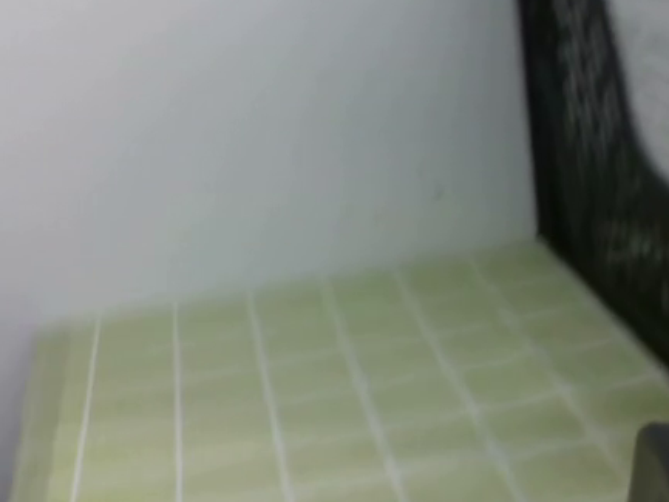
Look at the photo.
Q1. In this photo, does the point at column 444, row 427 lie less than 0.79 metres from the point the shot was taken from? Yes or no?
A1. yes

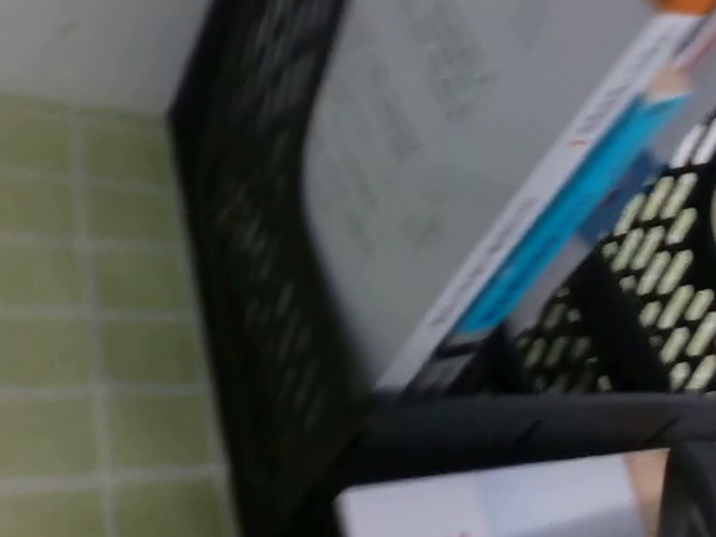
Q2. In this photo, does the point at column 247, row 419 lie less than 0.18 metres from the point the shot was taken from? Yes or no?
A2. no

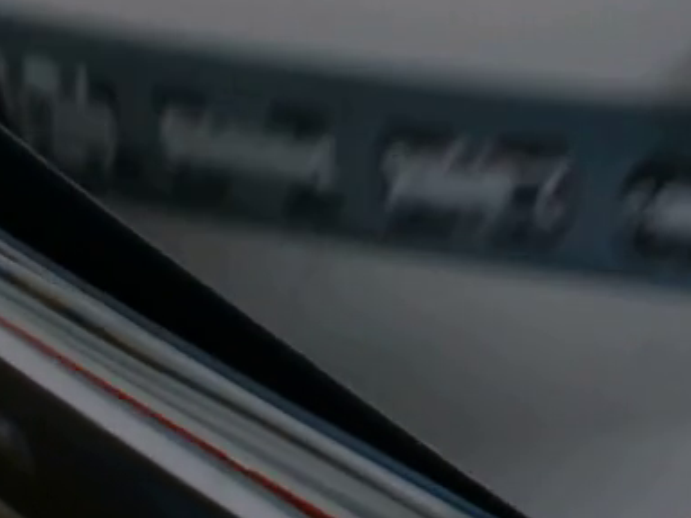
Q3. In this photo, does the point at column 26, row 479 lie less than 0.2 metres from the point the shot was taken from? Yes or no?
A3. yes

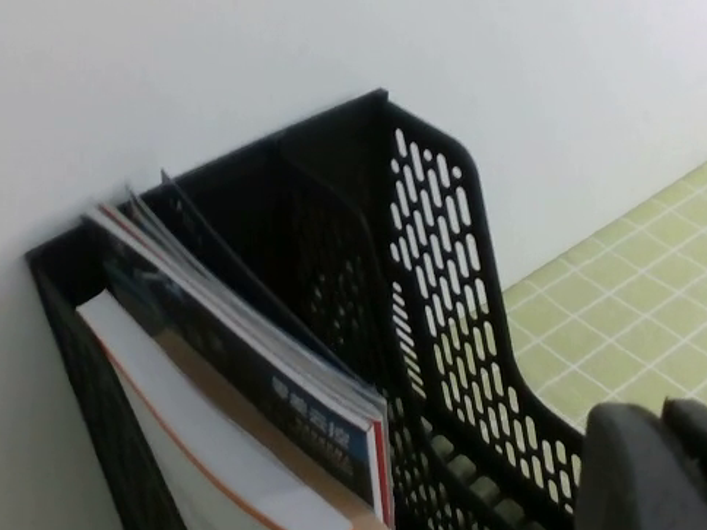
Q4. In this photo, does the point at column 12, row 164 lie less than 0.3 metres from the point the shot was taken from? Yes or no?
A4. no

